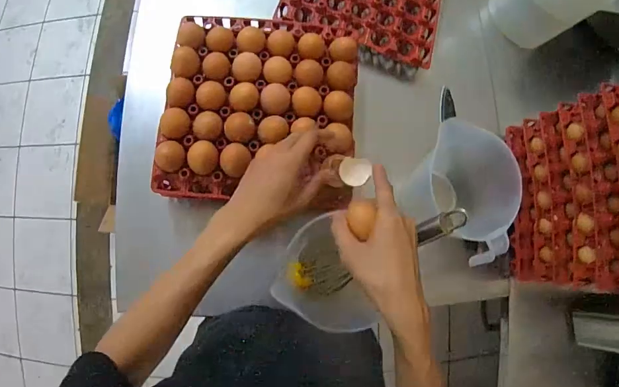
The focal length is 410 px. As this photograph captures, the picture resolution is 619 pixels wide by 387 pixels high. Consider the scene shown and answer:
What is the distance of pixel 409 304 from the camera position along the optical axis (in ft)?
1.22

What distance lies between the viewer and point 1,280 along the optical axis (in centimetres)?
125.8

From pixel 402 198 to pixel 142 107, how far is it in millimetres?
459

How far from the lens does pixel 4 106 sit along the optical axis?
1.32m

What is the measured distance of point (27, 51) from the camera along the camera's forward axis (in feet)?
4.46

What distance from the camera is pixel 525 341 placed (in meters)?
0.67

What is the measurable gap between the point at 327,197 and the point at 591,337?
57.4cm

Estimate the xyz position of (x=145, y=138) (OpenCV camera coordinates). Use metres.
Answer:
(-0.266, -0.087, 0.619)

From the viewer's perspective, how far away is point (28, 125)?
132.6cm

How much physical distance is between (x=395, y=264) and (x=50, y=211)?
140.5 cm

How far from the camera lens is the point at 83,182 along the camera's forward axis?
53.06 inches

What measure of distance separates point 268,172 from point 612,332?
64.6cm

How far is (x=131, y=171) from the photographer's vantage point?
1.996 feet

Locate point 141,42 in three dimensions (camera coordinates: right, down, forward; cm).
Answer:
(-29.6, -26.0, 63.6)

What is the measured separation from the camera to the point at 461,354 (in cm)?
142.9

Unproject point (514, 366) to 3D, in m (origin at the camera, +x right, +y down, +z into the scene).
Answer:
(0.393, 0.340, 0.669)
